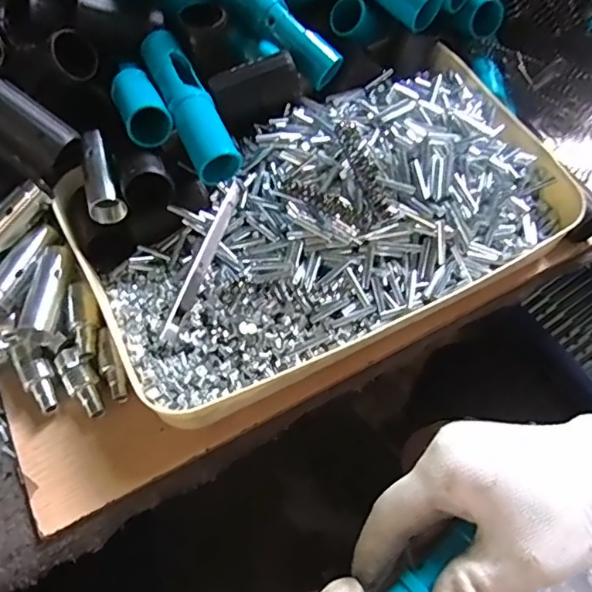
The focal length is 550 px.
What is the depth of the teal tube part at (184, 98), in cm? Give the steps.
Edges: (152, 32), (227, 181)
Real size ≈ 11.4 cm
Apparent size = sqrt((227 - 152)^2 + (181 - 32)^2) = 167 px
Distance from the camera = focal length * real size / apparent size = 550 * 11.4 / 167 = 37.5 cm
